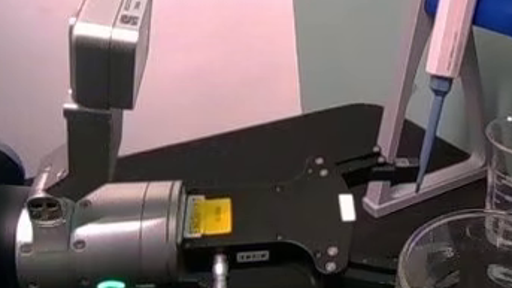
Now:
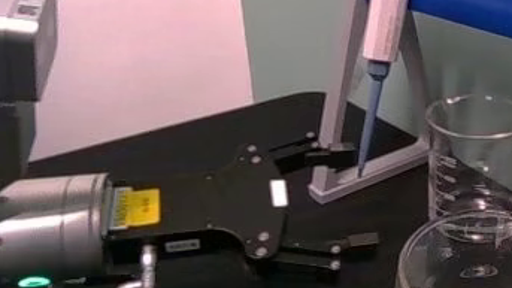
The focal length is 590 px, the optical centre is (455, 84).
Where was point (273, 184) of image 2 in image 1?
[342, 198]
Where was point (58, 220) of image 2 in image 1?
[138, 225]
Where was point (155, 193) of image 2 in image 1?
[227, 202]
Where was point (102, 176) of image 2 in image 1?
[177, 183]
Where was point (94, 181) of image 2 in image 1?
[171, 188]
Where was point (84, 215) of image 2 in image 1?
[161, 222]
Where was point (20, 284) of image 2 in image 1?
[98, 287]
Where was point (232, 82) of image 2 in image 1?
[281, 91]
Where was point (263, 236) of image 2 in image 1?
[332, 251]
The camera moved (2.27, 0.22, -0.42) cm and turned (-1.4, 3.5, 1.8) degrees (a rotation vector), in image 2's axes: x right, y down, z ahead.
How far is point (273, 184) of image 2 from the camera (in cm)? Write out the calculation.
Same point in image 1: (342, 198)
Lens distortion: small
Without the rotation = (342, 198) rotated by (1.4, -3.5, -1.8) degrees = (308, 189)
Disparity in x = 308 - 273 = 35 px
Pixels from centre = 308 - 455 = -147 px
Depth = (focal length * move right - pixels from centre * move ahead) / disparity = (590 * 2.27 - (-147) * (-0.42)) / 35 = (1339.3 - 61.74) / 35 = 1277.56 / 35 = 36.5 cm
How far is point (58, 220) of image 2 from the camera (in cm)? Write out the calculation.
Same point in image 1: (138, 225)
Lens distortion: too large to triangulate
Depth: about 31.5 cm
